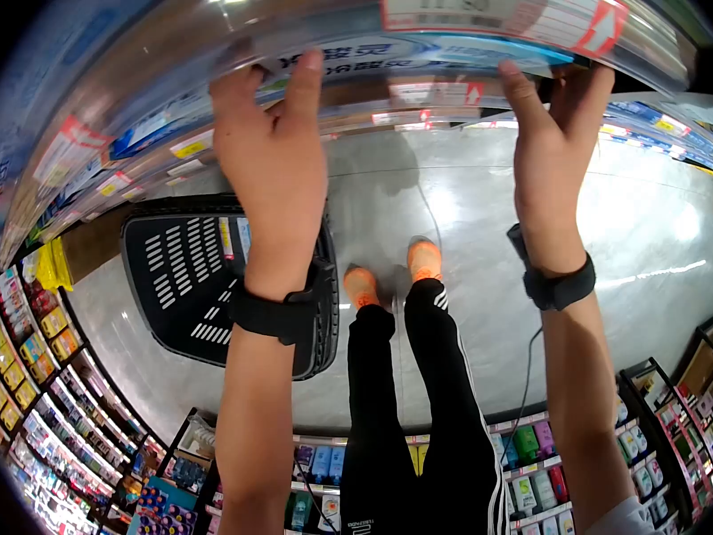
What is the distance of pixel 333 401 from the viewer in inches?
49.96

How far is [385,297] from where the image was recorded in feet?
3.238

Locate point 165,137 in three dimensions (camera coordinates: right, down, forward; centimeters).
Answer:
(-22.0, -14.6, 23.0)

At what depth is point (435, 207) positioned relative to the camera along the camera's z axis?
0.805m

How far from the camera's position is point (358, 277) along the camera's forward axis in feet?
2.828

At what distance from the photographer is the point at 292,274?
0.158 metres

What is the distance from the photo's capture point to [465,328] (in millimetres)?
957

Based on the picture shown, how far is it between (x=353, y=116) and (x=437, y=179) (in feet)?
1.453

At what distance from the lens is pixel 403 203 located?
808 mm

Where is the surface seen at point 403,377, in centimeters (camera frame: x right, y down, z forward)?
(20.6, 49.4, 114.4)

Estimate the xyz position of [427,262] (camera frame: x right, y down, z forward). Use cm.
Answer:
(21.5, -1.6, 81.4)

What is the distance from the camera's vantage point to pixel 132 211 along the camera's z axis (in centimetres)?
45.0

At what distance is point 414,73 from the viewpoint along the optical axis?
0.198 m
